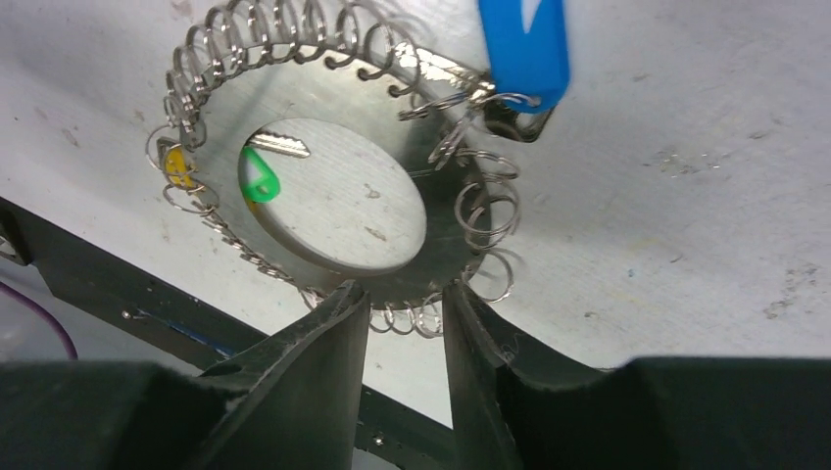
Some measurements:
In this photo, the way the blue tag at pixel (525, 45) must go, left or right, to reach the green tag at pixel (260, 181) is left.
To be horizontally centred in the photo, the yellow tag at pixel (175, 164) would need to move right.
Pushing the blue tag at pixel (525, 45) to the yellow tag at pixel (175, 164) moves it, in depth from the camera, farther
